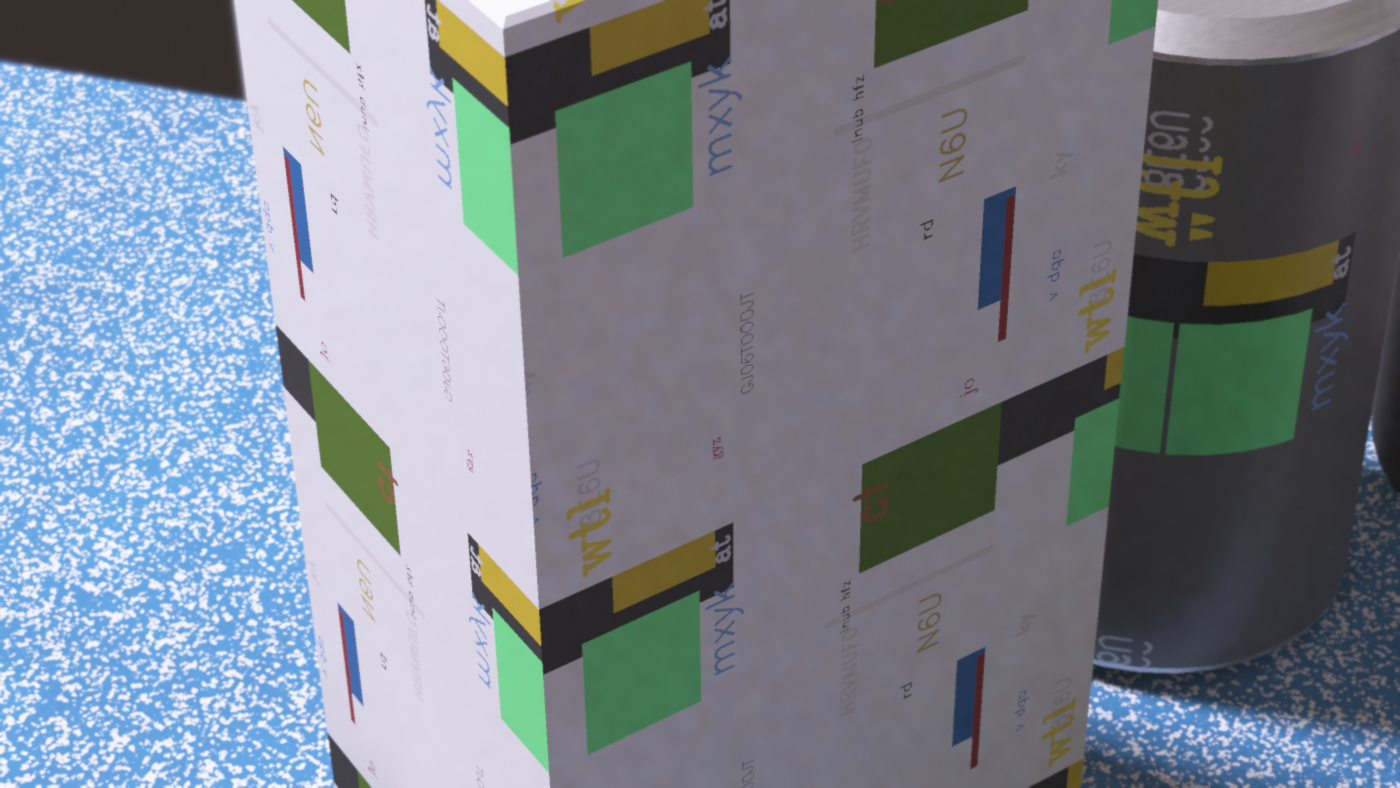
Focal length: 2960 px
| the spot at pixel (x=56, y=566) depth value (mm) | 497 |
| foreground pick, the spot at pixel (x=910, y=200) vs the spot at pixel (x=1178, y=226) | spot at pixel (x=910, y=200) |
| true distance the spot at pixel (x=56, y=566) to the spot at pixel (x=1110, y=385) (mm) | 205 |
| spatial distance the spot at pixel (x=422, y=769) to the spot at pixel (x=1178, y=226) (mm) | 129 |
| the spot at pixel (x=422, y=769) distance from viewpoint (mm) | 390 |
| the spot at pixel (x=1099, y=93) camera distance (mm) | 341 |
